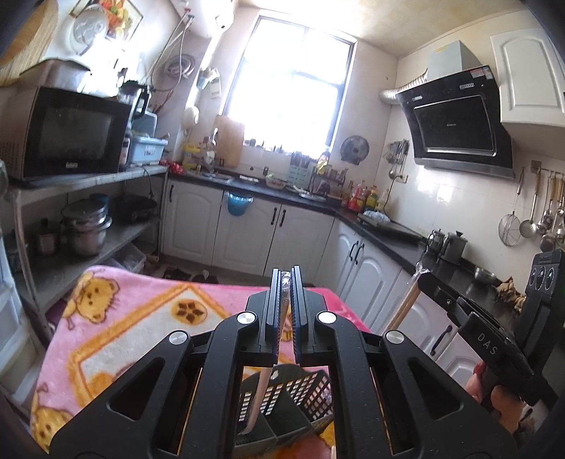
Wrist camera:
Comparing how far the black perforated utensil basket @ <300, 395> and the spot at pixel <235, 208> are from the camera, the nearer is the black perforated utensil basket @ <300, 395>.
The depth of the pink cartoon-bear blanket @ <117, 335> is 0.30m.
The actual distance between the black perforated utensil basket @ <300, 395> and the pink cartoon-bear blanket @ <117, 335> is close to 0.37m.
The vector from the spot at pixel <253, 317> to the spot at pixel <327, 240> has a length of 1.59m.
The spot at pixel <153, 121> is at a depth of 1.18m.
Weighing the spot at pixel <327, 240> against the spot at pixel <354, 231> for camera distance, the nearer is the spot at pixel <354, 231>.
